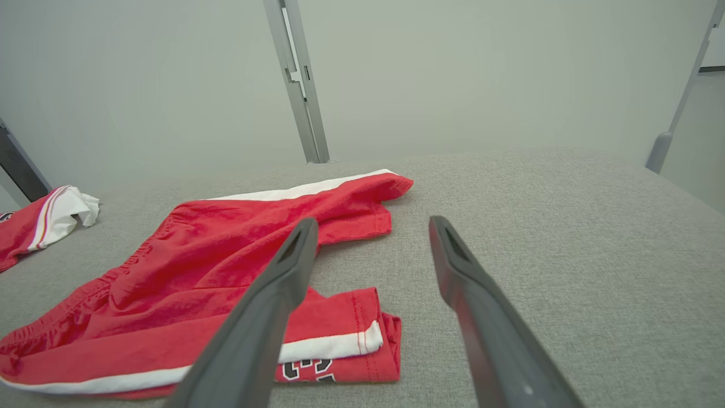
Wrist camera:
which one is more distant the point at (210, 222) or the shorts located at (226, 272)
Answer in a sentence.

Looking at the point at (210, 222) and the shorts located at (226, 272), the one further back is the point at (210, 222).

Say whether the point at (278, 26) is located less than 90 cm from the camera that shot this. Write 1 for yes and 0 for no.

1

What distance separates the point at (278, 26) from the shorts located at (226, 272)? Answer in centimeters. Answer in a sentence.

Measured point to point, the point at (278, 26) and the shorts located at (226, 272) are 65.4 cm apart.

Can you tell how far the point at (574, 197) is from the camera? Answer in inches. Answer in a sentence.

The estimated depth of the point at (574, 197) from the camera is 12.3 in.

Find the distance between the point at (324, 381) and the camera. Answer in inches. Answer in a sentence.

From where the picture was taken, the point at (324, 381) is about 7.3 in away.

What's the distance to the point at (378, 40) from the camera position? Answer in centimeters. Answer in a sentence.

Along the camera's viewing axis, the point at (378, 40) is 66.7 cm out.

